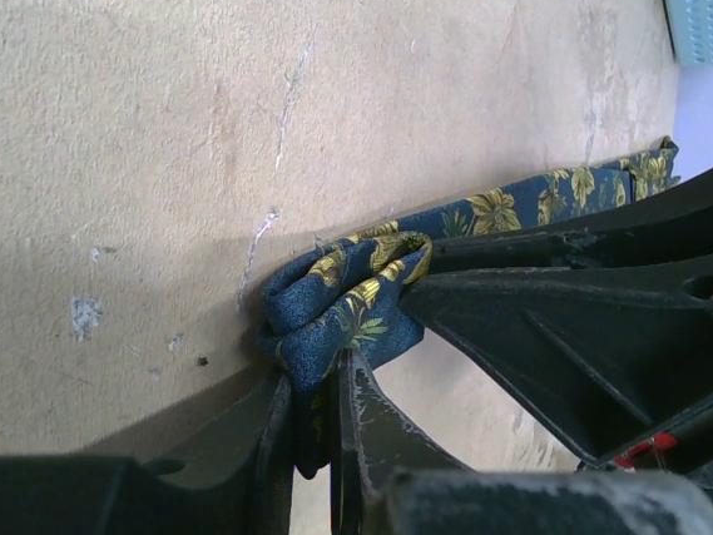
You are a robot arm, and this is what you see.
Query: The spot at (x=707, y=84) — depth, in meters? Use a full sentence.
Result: Looking through the camera, the spot at (x=707, y=84) is about 0.63 meters away.
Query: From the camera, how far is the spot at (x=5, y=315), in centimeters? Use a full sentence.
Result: The spot at (x=5, y=315) sits 9 centimeters from the camera.
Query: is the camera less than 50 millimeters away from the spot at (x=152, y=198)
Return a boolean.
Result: false
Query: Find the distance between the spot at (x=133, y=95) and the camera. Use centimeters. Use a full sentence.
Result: The range from the camera to the spot at (x=133, y=95) is 11 centimeters.
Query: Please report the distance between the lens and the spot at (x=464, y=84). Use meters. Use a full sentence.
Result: The depth of the spot at (x=464, y=84) is 0.22 meters.
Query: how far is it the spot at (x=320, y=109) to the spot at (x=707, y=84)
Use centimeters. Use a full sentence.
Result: A string stretched from the spot at (x=320, y=109) to the spot at (x=707, y=84) would measure 66 centimeters.
